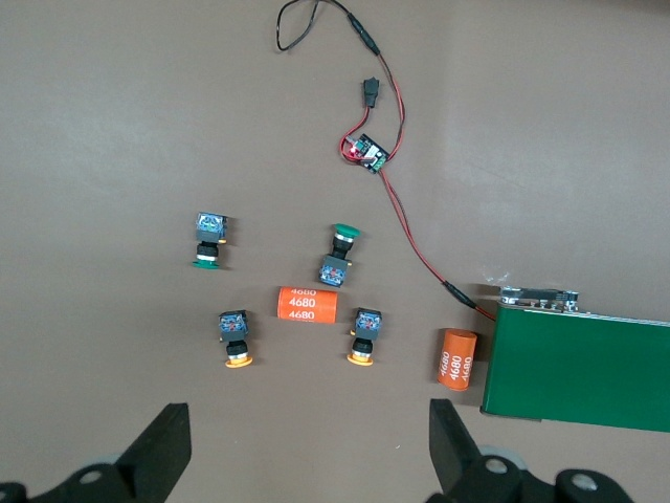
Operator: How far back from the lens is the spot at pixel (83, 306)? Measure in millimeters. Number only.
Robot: 602
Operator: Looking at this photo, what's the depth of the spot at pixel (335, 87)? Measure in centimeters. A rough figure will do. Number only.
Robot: 57
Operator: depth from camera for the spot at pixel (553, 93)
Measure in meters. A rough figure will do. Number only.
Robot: 0.57
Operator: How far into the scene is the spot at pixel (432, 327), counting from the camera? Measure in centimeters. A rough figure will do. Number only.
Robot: 61
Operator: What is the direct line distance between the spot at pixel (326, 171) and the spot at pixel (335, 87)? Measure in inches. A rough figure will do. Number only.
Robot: 5
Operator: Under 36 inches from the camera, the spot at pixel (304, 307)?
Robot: yes
